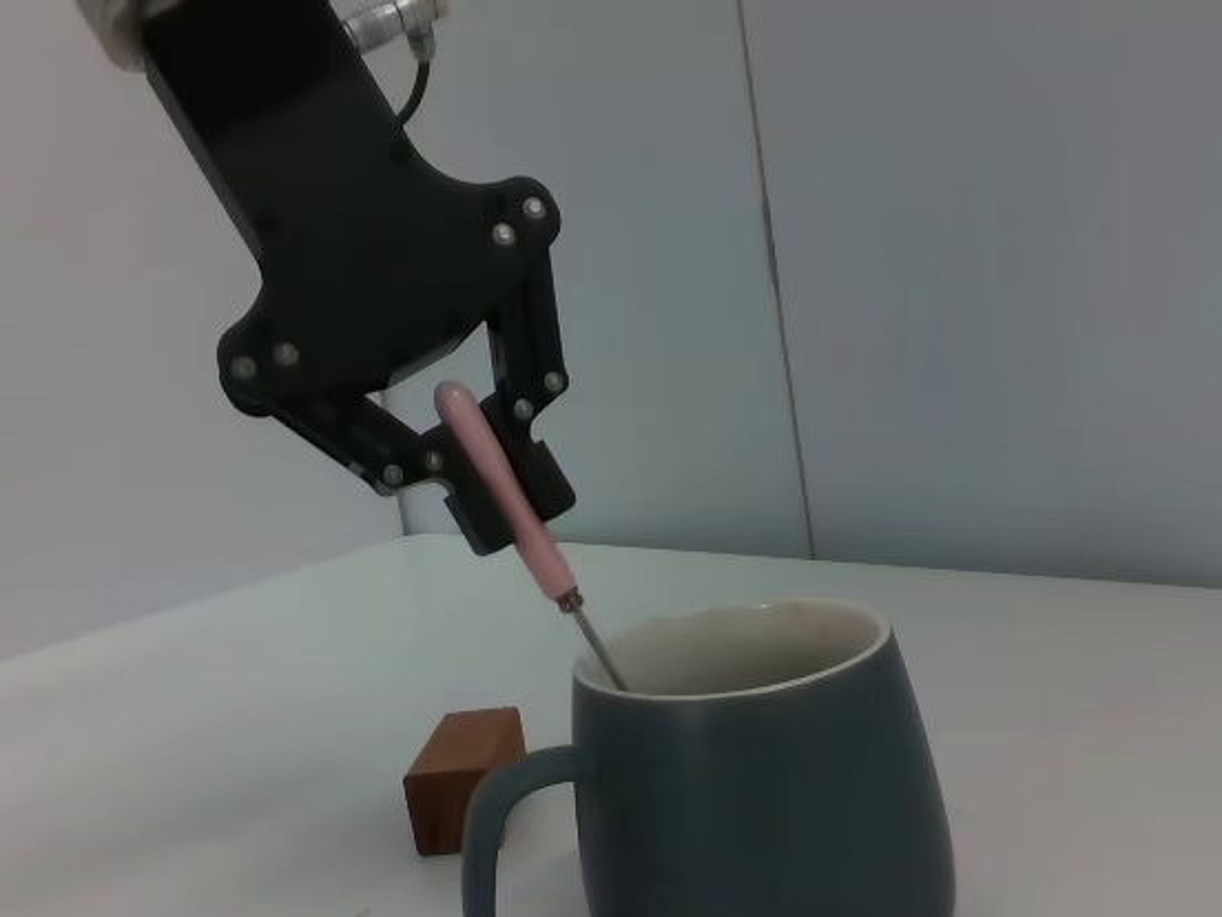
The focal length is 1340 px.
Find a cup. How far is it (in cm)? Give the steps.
Pixel: (762, 853)
Endpoints: (463, 856), (943, 805)
Size in pixels = √((943 − 463)² + (856 − 805)²) = 483 px
True size ≈ 12.2 cm
Depth = focal length × true size / size in pixels = 1340 × 12.2 / 483 = 33.8 cm
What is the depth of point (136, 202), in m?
0.931
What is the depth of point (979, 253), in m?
0.662
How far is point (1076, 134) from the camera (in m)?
0.610
